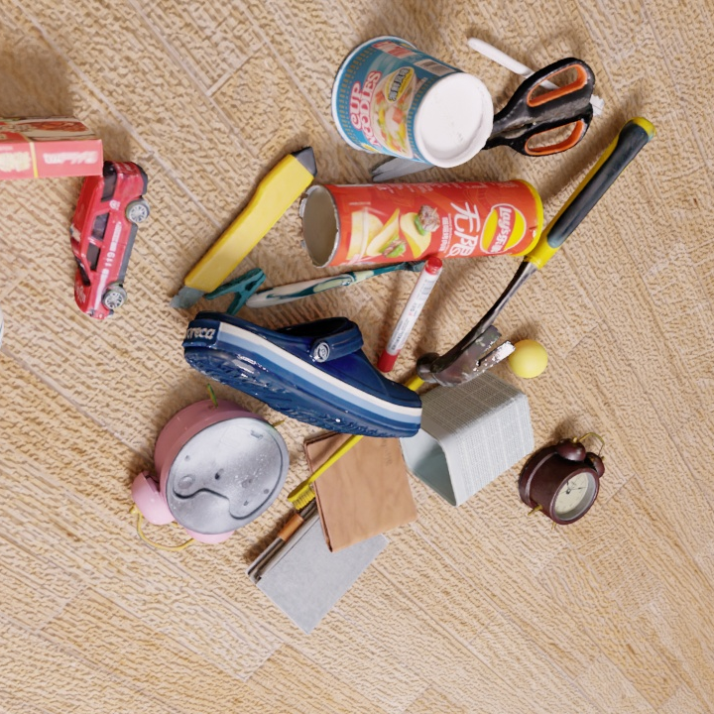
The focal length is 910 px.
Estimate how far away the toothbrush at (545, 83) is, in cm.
82.4
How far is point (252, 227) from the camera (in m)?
0.74
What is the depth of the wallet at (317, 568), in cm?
92.9
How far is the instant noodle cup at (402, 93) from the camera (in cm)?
72.3
